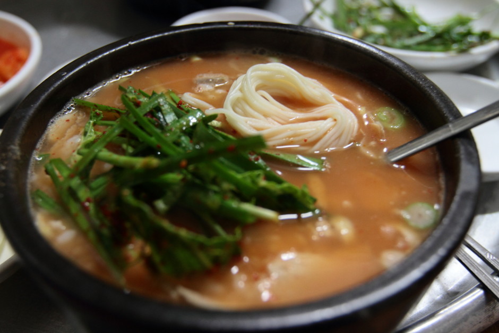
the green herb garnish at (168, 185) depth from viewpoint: 18 cm
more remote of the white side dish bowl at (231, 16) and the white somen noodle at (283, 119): The white side dish bowl
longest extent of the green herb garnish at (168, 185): 8 cm
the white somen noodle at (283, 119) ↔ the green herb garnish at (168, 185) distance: 7 cm
